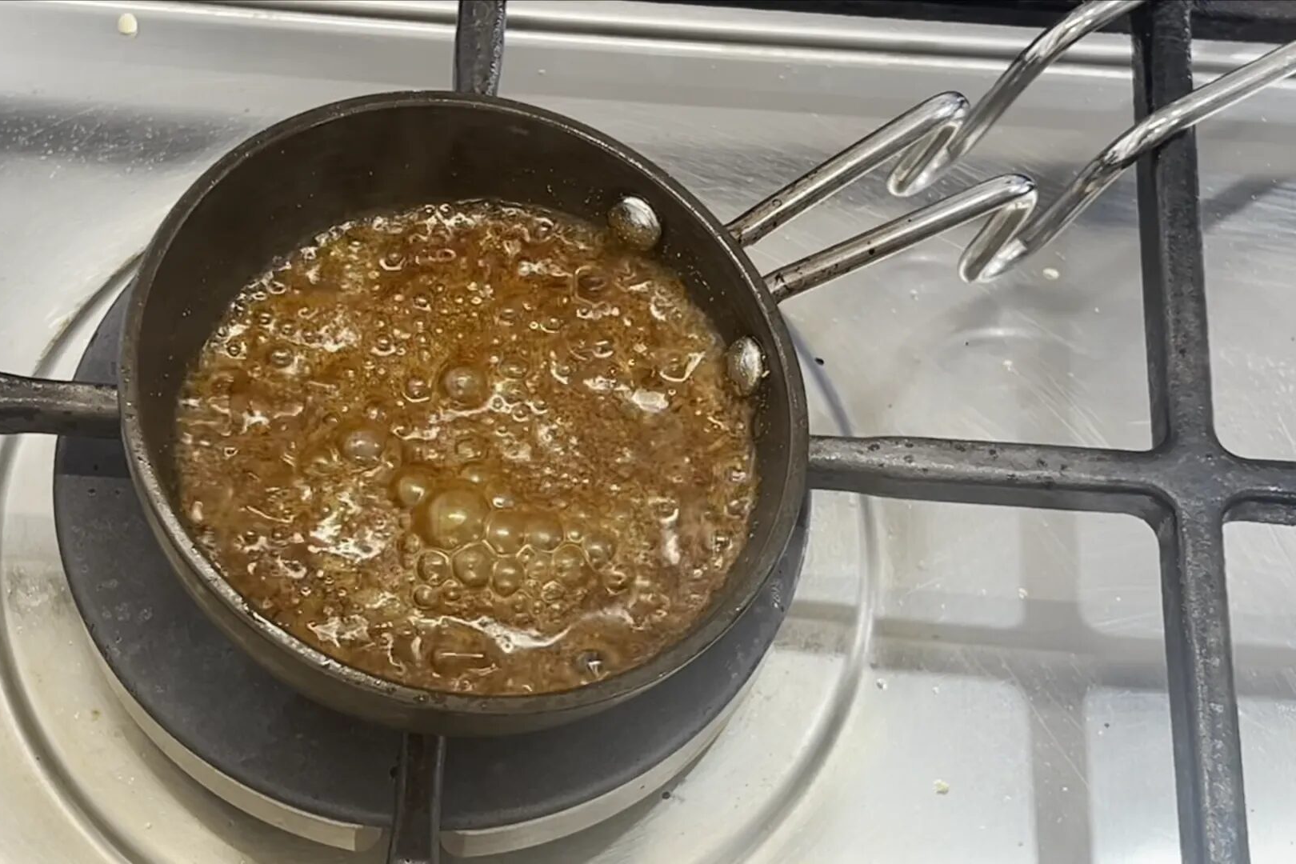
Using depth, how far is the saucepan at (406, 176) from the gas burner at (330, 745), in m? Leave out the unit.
0.112
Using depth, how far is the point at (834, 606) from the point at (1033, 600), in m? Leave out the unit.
0.041
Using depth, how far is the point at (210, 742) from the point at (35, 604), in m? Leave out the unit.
0.051
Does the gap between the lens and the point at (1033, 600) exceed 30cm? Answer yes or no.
Yes.
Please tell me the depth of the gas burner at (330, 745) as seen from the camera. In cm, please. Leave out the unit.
39.3
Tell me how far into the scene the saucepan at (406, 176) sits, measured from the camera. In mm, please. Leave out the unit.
424
